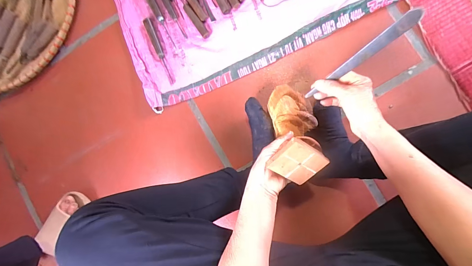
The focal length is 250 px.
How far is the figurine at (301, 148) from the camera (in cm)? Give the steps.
Edges: (297, 92), (297, 184)
True span across the line of sight ≈ 17.3 cm
Span in pixels = 184 − 92 = 92 px
Distance from the camera = focal length × true span / span in pixels = 250 × 17.3 / 92 = 47.0 cm
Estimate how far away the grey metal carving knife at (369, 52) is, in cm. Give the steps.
Edges: (308, 97), (422, 7)
True span across the line of sight ≈ 23.0 cm
Span in pixels = √((422 − 308)² + (97 − 7)²) = 145 px
Distance from the camera = focal length × true span / span in pixels = 250 × 23.0 / 145 = 39.7 cm
